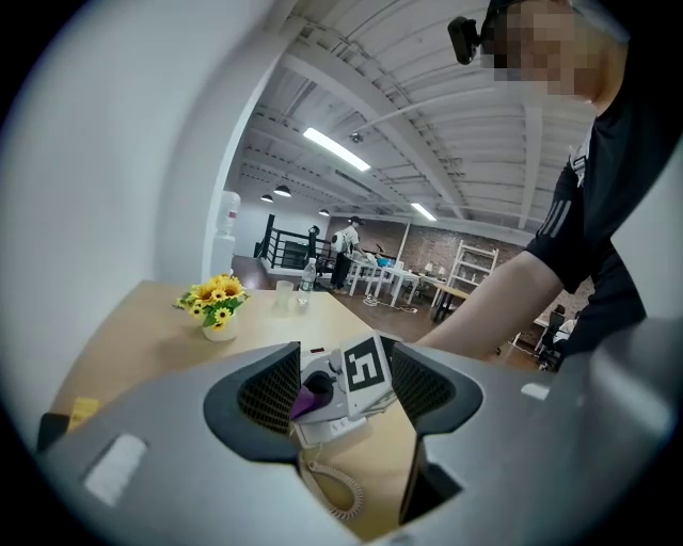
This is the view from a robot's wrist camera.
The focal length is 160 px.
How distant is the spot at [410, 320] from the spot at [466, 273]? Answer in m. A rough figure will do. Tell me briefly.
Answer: About 2.5 metres.
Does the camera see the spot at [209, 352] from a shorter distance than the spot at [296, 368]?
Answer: no
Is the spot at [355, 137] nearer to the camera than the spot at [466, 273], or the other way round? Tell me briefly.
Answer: Going with the spot at [355, 137].
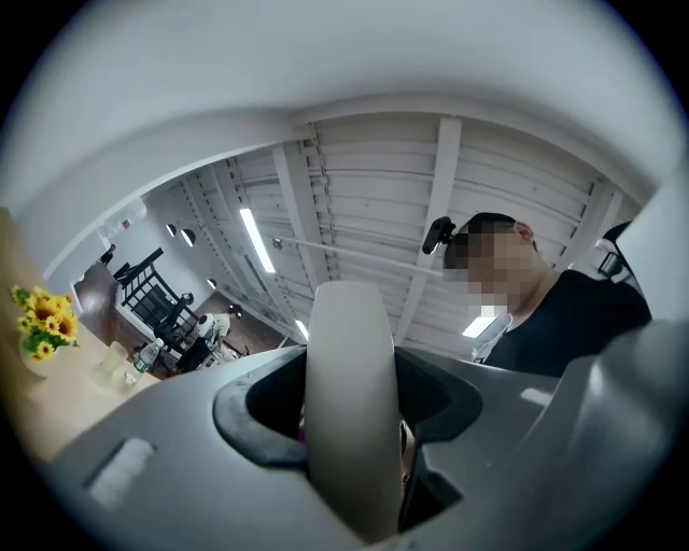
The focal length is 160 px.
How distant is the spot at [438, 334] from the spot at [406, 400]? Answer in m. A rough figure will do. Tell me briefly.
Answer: About 3.4 metres.
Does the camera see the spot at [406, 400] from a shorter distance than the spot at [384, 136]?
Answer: yes
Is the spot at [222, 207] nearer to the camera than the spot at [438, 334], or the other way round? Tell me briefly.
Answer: Going with the spot at [438, 334].
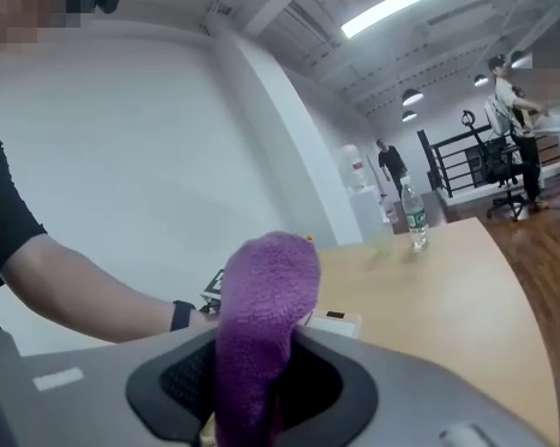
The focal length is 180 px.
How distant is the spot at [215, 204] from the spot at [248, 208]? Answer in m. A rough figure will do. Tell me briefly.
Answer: About 0.2 metres.
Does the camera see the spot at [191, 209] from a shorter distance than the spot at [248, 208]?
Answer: yes
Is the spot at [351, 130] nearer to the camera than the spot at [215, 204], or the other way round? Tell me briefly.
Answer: Going with the spot at [215, 204].
